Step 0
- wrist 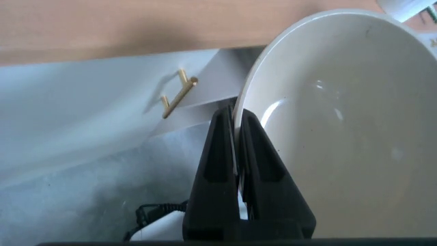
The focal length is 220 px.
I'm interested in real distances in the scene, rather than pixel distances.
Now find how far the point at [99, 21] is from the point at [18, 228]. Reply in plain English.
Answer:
It comes to 0.814 metres.
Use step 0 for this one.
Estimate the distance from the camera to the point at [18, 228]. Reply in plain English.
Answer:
Roughly 0.655 metres from the viewpoint.
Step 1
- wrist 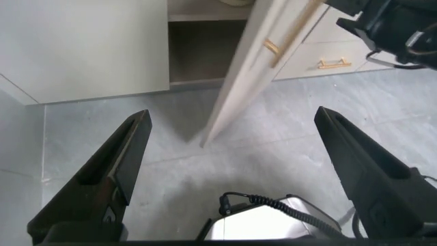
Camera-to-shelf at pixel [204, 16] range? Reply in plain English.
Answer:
About 0.530 metres.
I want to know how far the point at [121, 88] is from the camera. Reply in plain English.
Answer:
About 0.697 metres.
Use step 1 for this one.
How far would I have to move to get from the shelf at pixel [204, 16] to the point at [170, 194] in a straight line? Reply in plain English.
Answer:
Somewhere around 0.552 metres.
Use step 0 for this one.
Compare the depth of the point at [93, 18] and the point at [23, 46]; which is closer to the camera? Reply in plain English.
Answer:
That's the point at [23, 46].
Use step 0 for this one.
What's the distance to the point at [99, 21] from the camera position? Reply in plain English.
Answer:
Its depth is about 0.143 metres.
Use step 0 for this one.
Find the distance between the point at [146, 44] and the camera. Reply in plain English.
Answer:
That's 0.156 metres.
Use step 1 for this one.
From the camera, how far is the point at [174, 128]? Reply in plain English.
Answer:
0.834 metres from the camera.
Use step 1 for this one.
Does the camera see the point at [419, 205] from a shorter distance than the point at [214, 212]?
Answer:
yes
